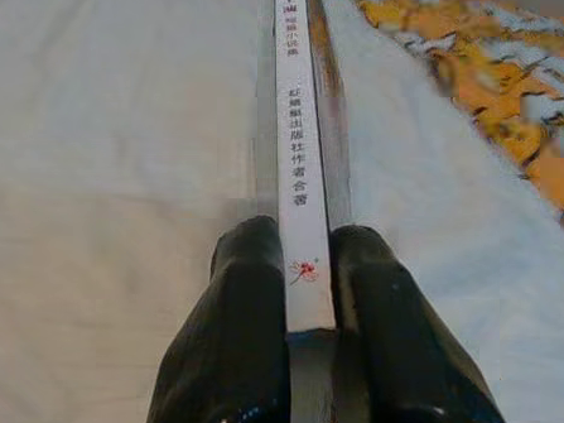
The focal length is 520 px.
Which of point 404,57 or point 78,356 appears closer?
point 78,356

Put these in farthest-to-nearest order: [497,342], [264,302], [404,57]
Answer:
[404,57]
[497,342]
[264,302]

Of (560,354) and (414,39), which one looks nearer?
(560,354)

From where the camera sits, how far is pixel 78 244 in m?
0.282

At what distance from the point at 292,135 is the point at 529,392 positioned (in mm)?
235

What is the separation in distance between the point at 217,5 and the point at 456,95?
1.134 ft

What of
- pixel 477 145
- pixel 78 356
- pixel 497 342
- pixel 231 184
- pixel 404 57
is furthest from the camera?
pixel 404 57

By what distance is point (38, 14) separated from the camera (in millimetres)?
533

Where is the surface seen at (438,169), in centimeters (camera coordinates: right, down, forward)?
(13.9, -3.7, 45.3)

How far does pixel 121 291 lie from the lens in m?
0.264

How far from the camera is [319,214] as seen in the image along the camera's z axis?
0.090 meters

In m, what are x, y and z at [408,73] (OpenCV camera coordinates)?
(0.160, -0.174, 0.638)

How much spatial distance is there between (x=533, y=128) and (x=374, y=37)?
291mm

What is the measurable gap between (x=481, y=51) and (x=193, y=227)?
0.622m

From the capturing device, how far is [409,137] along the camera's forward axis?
19.46 inches

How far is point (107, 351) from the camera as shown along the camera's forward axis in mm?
234

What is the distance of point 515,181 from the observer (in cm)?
46.9

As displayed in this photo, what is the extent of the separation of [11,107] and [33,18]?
19.9 cm

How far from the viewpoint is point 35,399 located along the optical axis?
209 mm

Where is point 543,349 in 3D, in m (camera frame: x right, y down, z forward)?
(0.151, 0.080, 0.297)

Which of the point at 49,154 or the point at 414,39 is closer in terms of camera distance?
the point at 49,154

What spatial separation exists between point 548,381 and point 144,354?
8.39 inches

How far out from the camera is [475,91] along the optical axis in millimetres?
603
